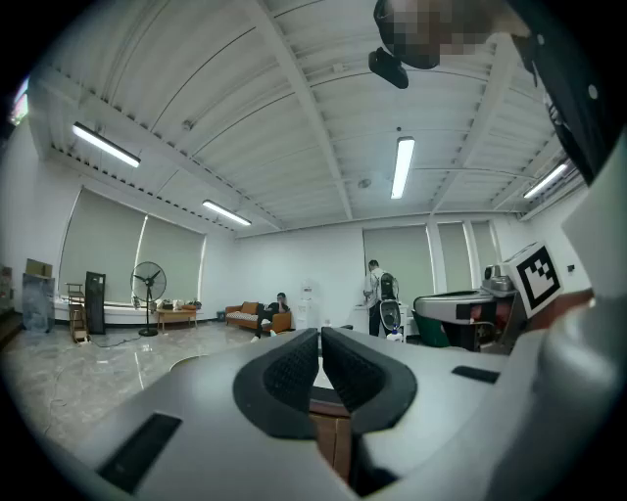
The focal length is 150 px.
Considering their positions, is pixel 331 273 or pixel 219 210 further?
pixel 331 273

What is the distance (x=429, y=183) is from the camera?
2.070 meters

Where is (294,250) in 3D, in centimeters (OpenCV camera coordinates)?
(-51.9, -2.2, 375.0)

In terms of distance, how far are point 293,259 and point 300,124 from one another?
290.3 centimetres

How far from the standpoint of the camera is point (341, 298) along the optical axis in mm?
3127

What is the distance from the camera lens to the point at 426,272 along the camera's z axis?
2.711 metres

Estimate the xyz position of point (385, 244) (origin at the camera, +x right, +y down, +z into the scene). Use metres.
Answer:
(1.574, -0.150, 3.104)

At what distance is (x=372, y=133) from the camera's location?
4.496ft

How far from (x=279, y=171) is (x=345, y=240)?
2039 millimetres

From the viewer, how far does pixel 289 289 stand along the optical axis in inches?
141.11

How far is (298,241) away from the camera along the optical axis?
376.4 cm

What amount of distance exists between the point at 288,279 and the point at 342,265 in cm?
138.6

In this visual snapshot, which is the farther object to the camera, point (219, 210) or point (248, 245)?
point (248, 245)

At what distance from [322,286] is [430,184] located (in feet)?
9.798

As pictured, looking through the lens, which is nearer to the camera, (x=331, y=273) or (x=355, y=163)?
(x=355, y=163)

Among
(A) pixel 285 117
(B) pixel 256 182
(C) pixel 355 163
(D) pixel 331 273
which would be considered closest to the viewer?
(A) pixel 285 117

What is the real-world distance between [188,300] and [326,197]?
4148 mm

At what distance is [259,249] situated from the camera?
13.575 ft

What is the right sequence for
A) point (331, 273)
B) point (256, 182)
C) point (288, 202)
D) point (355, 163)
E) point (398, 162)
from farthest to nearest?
1. point (331, 273)
2. point (288, 202)
3. point (256, 182)
4. point (355, 163)
5. point (398, 162)

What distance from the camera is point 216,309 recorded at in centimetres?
361.4

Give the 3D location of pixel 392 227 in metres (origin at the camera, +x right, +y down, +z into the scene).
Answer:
(1.752, -0.529, 3.095)

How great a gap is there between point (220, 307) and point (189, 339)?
1.775 m

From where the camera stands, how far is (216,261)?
384.7 cm
